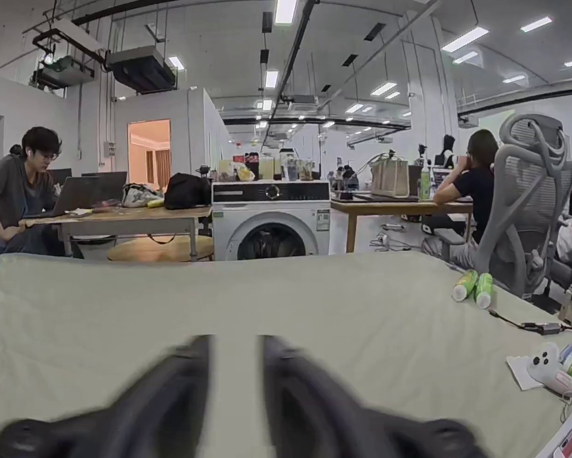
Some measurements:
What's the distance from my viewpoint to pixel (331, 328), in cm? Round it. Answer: That's 50 cm.
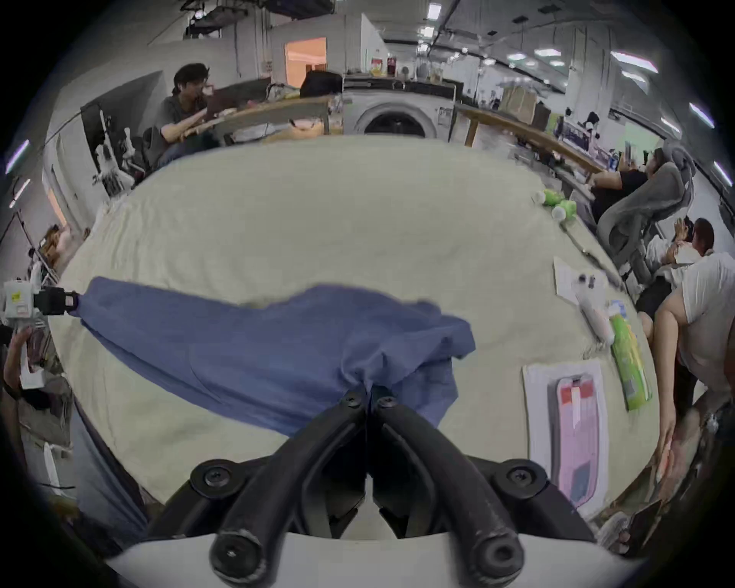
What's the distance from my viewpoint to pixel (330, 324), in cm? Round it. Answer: That's 19 cm.
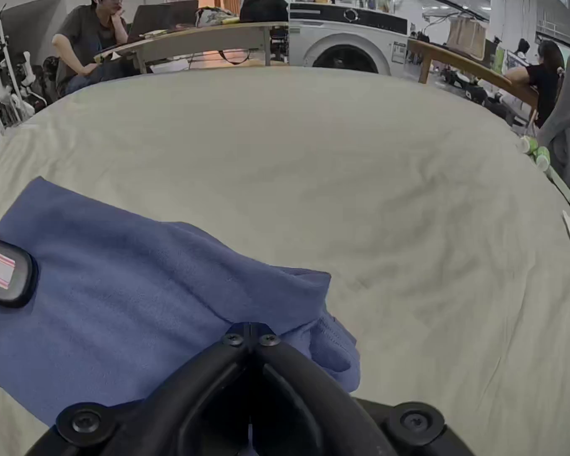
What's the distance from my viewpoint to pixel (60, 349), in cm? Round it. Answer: That's 12 cm.
